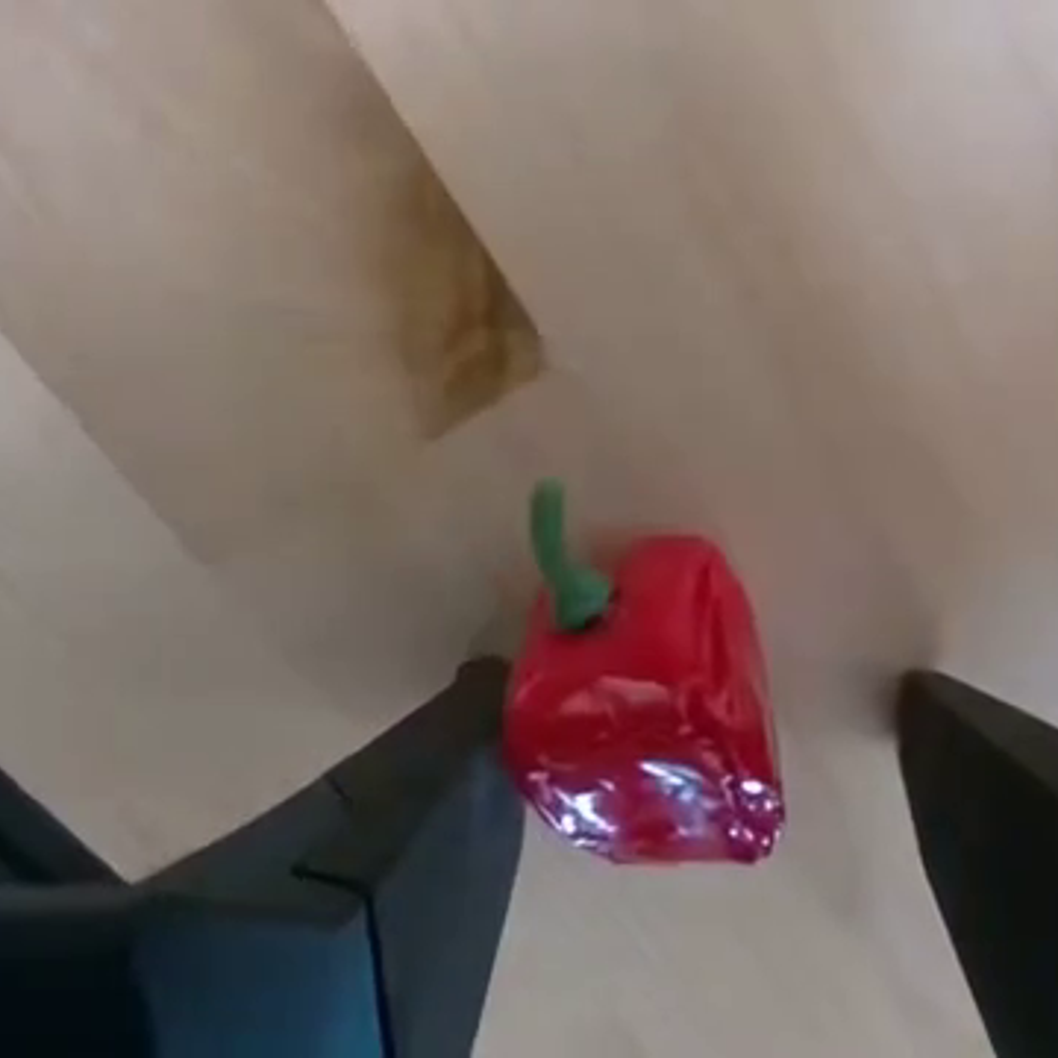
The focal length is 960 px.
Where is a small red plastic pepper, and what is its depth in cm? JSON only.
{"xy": [636, 733], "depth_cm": 8.0}
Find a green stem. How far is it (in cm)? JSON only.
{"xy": [577, 583], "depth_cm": 8.9}
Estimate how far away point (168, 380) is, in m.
0.093
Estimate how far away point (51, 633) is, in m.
0.107
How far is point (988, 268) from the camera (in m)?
0.084
